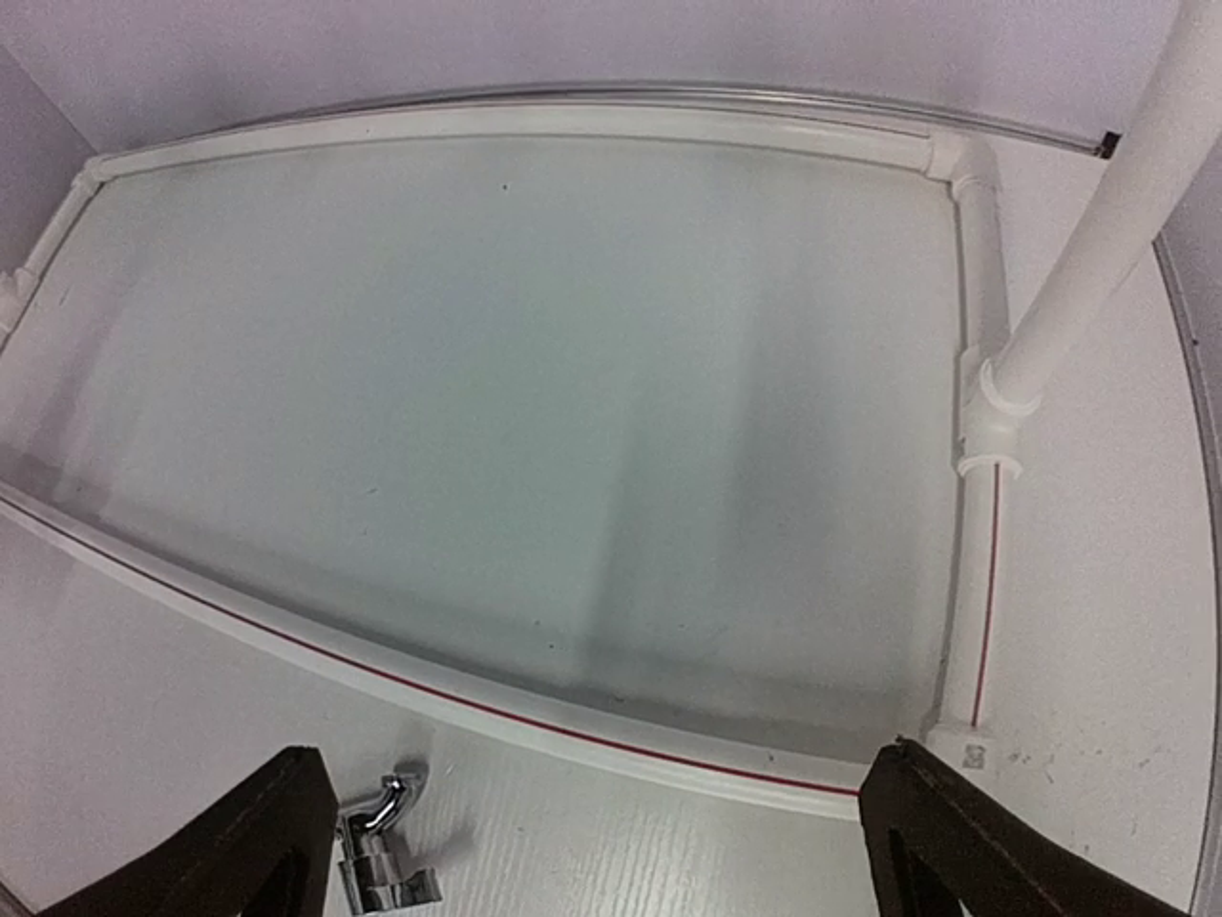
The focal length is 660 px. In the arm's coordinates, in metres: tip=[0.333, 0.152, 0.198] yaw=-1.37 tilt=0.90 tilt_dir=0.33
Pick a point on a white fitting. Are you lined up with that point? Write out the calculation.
White fitting: pixel (1127, 224)
Going straight down, the gripper lands at: (672, 756)
Gap right in the image ≈ 0.160 m
Gap up in the image ≈ 0.135 m
Image right, in the arm's axes = (cos(yaw), sin(yaw)) = (cos(-1.37), sin(-1.37)) = (0.199, -0.980)
Image up, in the arm's axes = (-sin(yaw), cos(yaw)) = (0.980, 0.199)
Move = gap right × image right + gap up × image up = 0.160 × (0.199, -0.980) + 0.135 × (0.980, 0.199) = (0.164, -0.130) m
New position = tip + move = (0.333, 0.152) + (0.164, -0.130) = (0.497, 0.022) m
Length of the move = √(0.164² + (-0.130)²) = 0.209 m
Lined up (within 0.02 m)? 0.209 ≥ 0.02, so no
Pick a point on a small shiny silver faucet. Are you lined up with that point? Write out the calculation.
Small shiny silver faucet: pixel (375, 887)
Going straight down, the gripper lands at: (672, 756)
Gap right in the image ≈ -0.137 m
Gap up in the image ≈ -0.069 m
Image right, in the arm's axes = (cos(yaw), sin(yaw)) = (cos(-1.37), sin(-1.37)) = (0.199, -0.980)
Image up, in the arm's axes = (-sin(yaw), cos(yaw)) = (0.980, 0.199)
Move = gap right × image right + gap up × image up = -0.137 × (0.199, -0.980) + (-0.069) × (0.980, 0.199) = (-0.095, 0.121) m
New position = tip + move = (0.333, 0.152) + (-0.095, 0.121) = (0.238, 0.273) m
Length of the move = √((-0.095)² + 0.121²) = 0.154 m
Lined up (within 0.02 m)? 0.154 ≥ 0.02, so no
